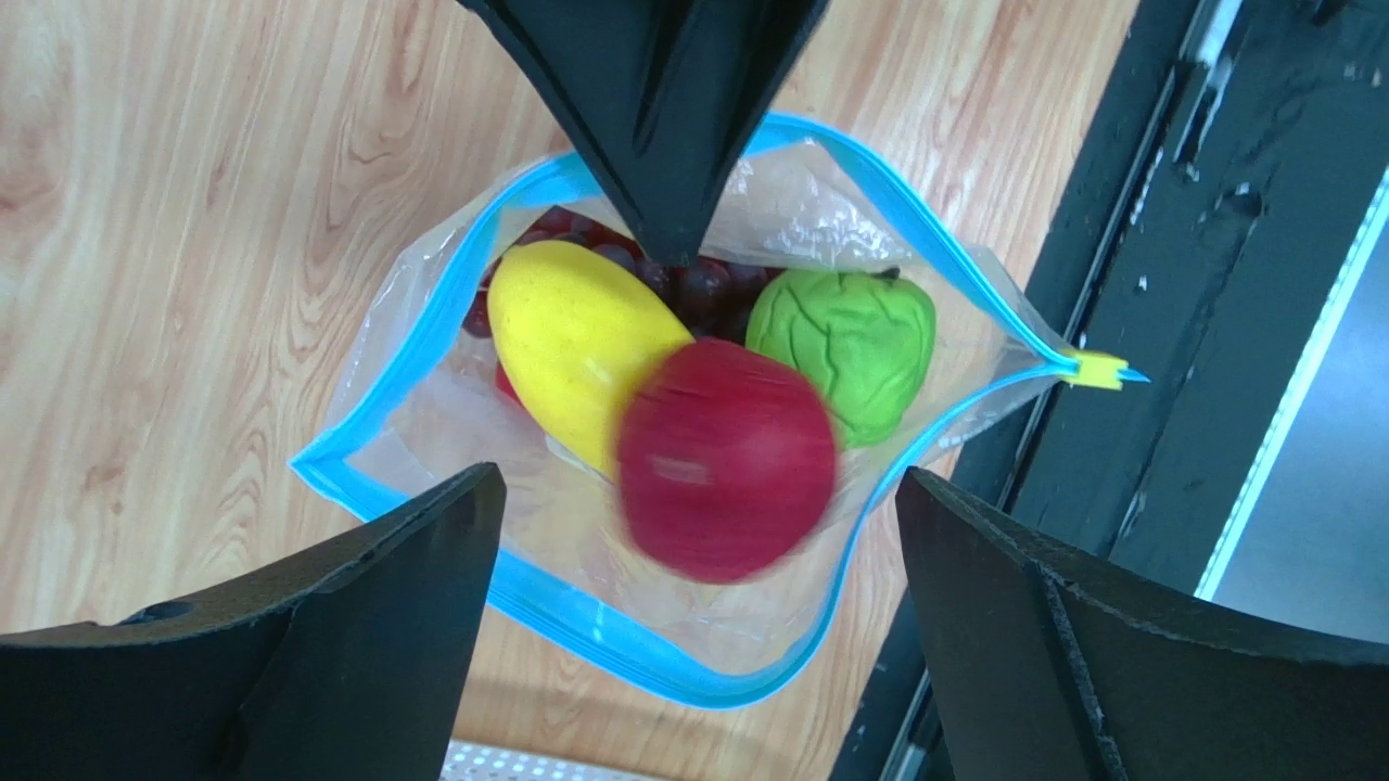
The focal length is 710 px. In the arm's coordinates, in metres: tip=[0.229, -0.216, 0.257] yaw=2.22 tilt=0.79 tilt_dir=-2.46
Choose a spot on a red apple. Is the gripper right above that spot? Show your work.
Red apple: pixel (725, 461)
Spot straight below the gripper: (707, 458)
Offset right in the picture ≈ 0.005 m
Offset up in the picture ≈ -0.001 m
Picture right, in the arm's axes = (cos(yaw), sin(yaw)) = (cos(2.22), sin(2.22)) = (-0.605, 0.797)
Picture up, in the arm's axes = (-sin(yaw), cos(yaw)) = (-0.797, -0.605)
Move = offset right * picture right + offset up * picture up = 0.005 * (-0.605, 0.797) + (-0.001) * (-0.797, -0.605) = (-0.002, 0.005) m
New position = tip + move = (0.229, -0.216) + (-0.002, 0.005) = (0.227, -0.211) m
Distance to move = sqrt((-0.002)^2 + 0.005^2) = 0.005 m
Lined up (within 0.02 m)? 0.005 < 0.02, so yes
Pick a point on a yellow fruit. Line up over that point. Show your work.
Yellow fruit: pixel (570, 333)
Spot straight below the gripper: (707, 458)
Offset right in the picture ≈ -0.044 m
Offset up in the picture ≈ 0.032 m
Picture right, in the arm's axes = (cos(yaw), sin(yaw)) = (cos(2.22), sin(2.22)) = (-0.605, 0.797)
Picture up, in the arm's axes = (-sin(yaw), cos(yaw)) = (-0.797, -0.605)
Move = offset right * picture right + offset up * picture up = -0.044 * (-0.605, 0.797) + 0.032 * (-0.797, -0.605) = (0.001, -0.054) m
New position = tip + move = (0.229, -0.216) + (0.001, -0.054) = (0.230, -0.270) m
Distance to move = sqrt(0.001^2 + (-0.054)^2) = 0.054 m
Lined up before moving (within 0.02 m)? 0.054 >= 0.02, so no
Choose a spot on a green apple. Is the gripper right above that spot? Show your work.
Green apple: pixel (851, 335)
Spot straight below the gripper: (707, 458)
Offset right in the picture ≈ 0.044 m
Offset up in the picture ≈ 0.032 m
Picture right, in the arm's axes = (cos(yaw), sin(yaw)) = (cos(2.22), sin(2.22)) = (-0.605, 0.797)
Picture up, in the arm's axes = (-sin(yaw), cos(yaw)) = (-0.797, -0.605)
Move = offset right * picture right + offset up * picture up = 0.044 * (-0.605, 0.797) + 0.032 * (-0.797, -0.605) = (-0.052, 0.016) m
New position = tip + move = (0.229, -0.216) + (-0.052, 0.016) = (0.177, -0.200) m
Distance to move = sqrt((-0.052)^2 + 0.016^2) = 0.054 m
Lined up (within 0.02 m)? 0.054 >= 0.02, so no
